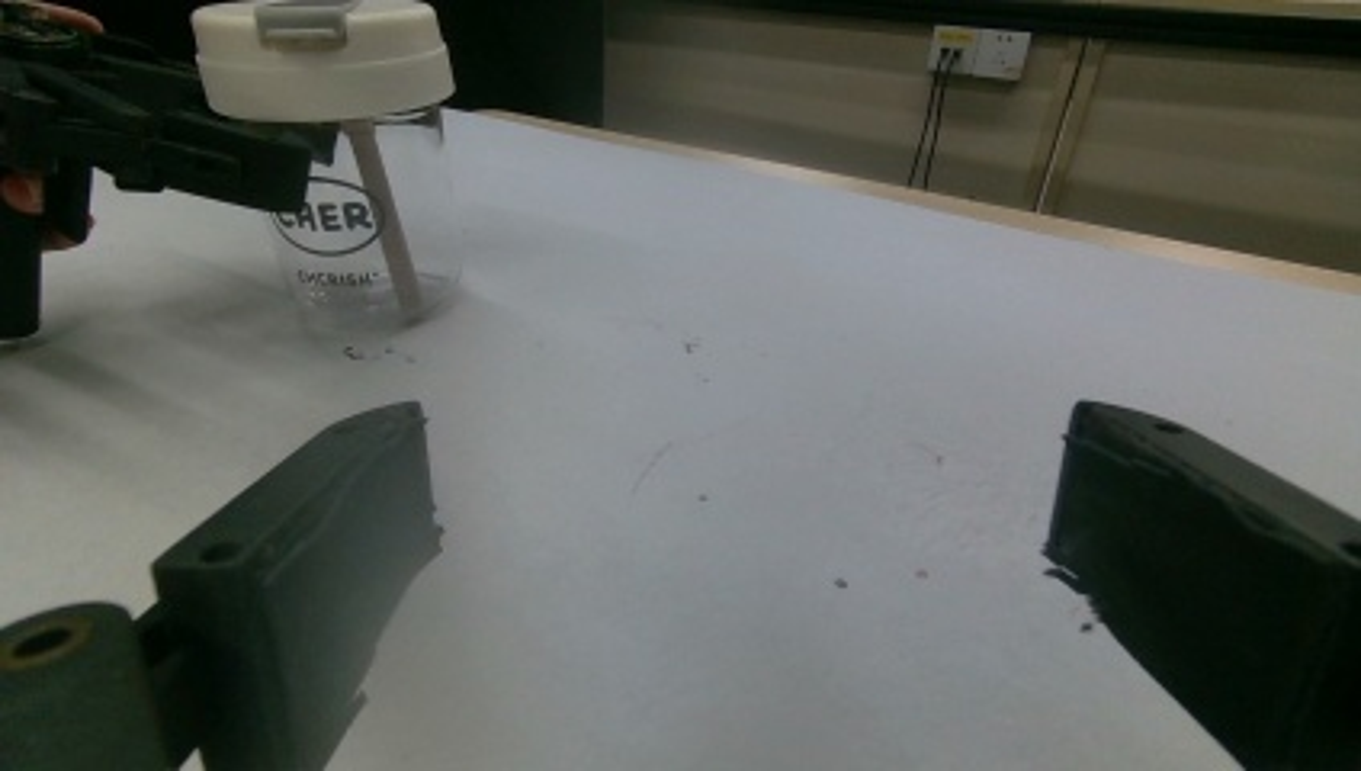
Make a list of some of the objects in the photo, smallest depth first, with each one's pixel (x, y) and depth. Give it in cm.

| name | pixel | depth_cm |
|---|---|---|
| clear cup | [370, 245] | 25.9 |
| white power outlet | [999, 56] | 127.6 |
| white power outlet | [948, 40] | 129.7 |

